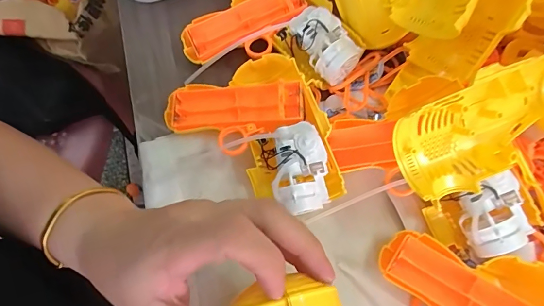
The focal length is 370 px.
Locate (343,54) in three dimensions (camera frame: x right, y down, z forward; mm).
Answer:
(59, -81, 309)

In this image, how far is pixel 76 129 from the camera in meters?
0.662

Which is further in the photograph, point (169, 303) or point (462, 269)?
point (462, 269)

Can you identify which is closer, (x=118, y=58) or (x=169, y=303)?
(x=169, y=303)

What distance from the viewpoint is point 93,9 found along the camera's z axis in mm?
568

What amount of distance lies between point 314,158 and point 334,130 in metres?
0.039

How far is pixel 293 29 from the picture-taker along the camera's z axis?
0.335m

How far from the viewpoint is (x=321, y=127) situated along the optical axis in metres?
0.291

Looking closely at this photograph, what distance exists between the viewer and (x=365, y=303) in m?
0.275

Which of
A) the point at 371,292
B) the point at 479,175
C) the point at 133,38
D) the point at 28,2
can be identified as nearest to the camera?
the point at 479,175

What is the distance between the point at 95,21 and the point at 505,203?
0.583 meters

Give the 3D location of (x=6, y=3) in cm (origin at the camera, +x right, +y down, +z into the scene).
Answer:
(-44.4, -25.0, 61.0)

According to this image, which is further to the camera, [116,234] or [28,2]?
[28,2]

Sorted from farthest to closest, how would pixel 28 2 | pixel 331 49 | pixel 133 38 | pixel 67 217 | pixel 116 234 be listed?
pixel 28 2 → pixel 133 38 → pixel 331 49 → pixel 67 217 → pixel 116 234

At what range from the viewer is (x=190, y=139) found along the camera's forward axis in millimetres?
318

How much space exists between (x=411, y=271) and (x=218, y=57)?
241 mm

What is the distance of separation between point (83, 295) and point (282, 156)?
0.621 ft

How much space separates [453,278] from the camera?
0.264 meters

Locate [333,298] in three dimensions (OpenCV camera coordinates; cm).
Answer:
(2.9, 6.9, 17.4)

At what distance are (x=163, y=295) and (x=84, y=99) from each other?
1.873 feet

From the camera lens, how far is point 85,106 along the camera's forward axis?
0.654 m

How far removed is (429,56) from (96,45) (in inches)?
19.21

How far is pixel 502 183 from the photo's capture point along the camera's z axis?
26.0 cm
